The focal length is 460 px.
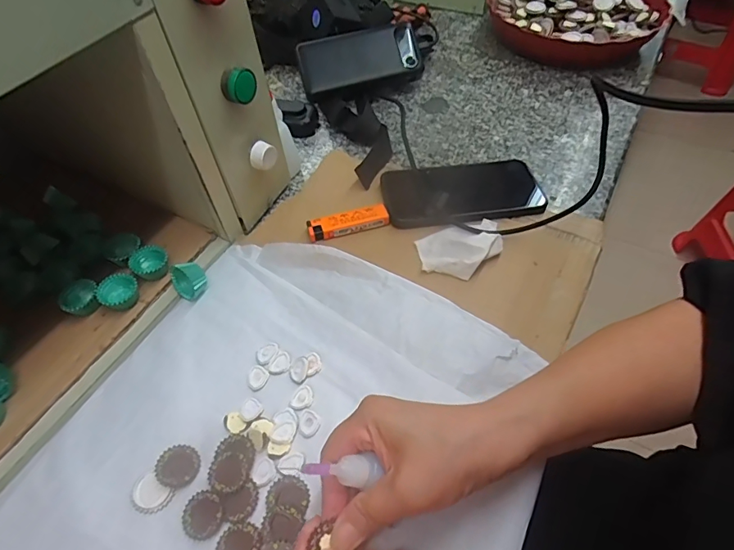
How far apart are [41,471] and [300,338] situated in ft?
0.669

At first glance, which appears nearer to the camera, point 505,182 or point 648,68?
point 505,182

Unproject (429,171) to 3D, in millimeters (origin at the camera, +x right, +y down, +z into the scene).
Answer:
(67, -111, 491)

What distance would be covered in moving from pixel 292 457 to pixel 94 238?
0.284 metres

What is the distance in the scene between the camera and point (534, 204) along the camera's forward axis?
1.576 feet

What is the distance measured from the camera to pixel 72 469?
1.067ft

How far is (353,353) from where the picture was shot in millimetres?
366

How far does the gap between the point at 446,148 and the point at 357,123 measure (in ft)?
0.367

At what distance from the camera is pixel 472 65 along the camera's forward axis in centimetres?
65.5

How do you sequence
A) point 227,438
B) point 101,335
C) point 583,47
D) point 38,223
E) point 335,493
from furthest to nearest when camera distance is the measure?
point 583,47 → point 38,223 → point 101,335 → point 227,438 → point 335,493

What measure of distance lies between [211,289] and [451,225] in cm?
23.3

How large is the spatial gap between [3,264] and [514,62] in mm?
657

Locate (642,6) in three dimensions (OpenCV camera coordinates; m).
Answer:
(0.385, -0.375, 0.641)

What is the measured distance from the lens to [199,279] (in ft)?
1.320

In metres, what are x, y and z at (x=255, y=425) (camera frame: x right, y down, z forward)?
(-0.082, 0.110, 0.337)

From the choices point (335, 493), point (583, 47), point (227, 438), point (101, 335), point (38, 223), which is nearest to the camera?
point (335, 493)

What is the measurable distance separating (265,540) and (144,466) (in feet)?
0.339

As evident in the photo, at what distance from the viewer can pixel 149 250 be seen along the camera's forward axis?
420 mm

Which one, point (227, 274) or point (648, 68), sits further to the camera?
point (648, 68)

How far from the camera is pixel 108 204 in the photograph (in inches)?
19.18

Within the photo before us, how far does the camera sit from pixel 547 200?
0.476 m

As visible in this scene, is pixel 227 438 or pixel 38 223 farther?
pixel 38 223

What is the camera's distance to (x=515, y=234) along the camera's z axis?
0.437 metres
